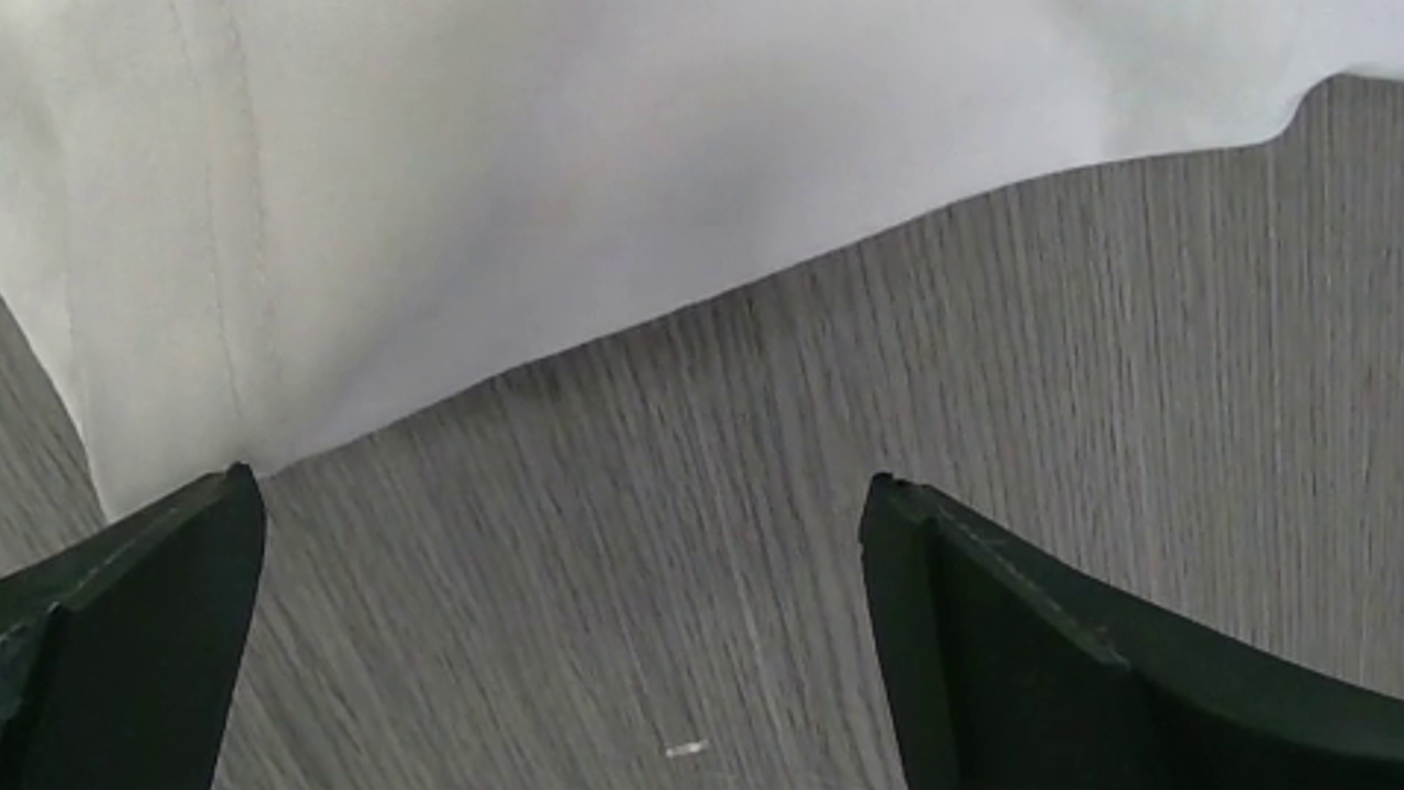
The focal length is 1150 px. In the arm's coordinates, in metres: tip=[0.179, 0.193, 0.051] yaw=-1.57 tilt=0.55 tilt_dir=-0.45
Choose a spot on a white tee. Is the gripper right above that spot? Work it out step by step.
White tee: at (356, 36)
Spot straight below the gripper: (506, 390)
Gap right in the image: about -0.021 m
Gap up in the image: about 0.056 m
Image right, in the arm's axes = (cos(yaw), sin(yaw)) = (cos(-1.57), sin(-1.57)) = (0.001, -1.000)
Image up, in the arm's axes = (-sin(yaw), cos(yaw)) = (1.000, 0.001)
Move = gap right * image right + gap up * image up = -0.021 * (0.001, -1.000) + 0.056 * (1.000, 0.001) = (0.056, 0.021) m
New position = tip + move = (0.179, 0.193) + (0.056, 0.021) = (0.235, 0.214) m
Length of the move = sqrt(0.056^2 + 0.021^2) = 0.060 m
Lined up (within 0.02 m)? 0.060 >= 0.02, so no
